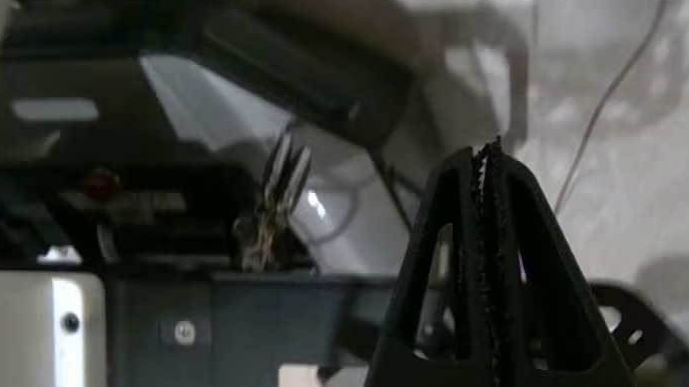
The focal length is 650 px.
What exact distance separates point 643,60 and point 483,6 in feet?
0.552

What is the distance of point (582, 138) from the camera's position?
2.240ft

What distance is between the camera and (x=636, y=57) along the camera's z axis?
24.23 inches

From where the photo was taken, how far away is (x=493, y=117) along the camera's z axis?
69.2 cm

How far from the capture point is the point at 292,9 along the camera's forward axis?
2.202 feet

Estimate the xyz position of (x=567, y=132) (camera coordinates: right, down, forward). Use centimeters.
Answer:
(24.0, -6.7, 68.2)

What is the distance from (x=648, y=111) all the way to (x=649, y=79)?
0.123ft

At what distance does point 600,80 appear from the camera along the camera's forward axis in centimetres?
63.8

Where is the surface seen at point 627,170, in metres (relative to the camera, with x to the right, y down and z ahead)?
(0.313, -0.026, 0.692)

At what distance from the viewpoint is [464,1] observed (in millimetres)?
622

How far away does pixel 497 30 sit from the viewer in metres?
0.632

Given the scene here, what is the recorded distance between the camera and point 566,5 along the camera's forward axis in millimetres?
600

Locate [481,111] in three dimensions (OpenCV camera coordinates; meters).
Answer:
(0.147, -0.089, 0.691)

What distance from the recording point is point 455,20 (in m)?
0.636
